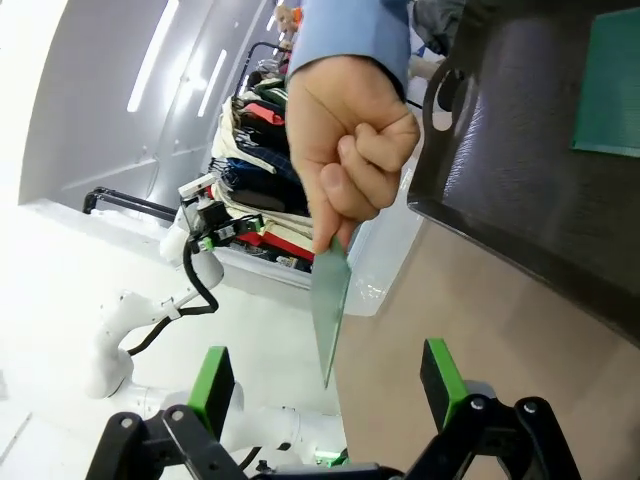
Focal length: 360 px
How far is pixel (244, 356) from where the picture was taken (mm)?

~1996mm

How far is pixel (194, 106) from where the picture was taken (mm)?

~4606mm

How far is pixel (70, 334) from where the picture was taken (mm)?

~1914mm

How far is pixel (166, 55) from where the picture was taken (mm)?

~3002mm

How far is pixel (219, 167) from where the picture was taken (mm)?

~1911mm

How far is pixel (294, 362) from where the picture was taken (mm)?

~2018mm

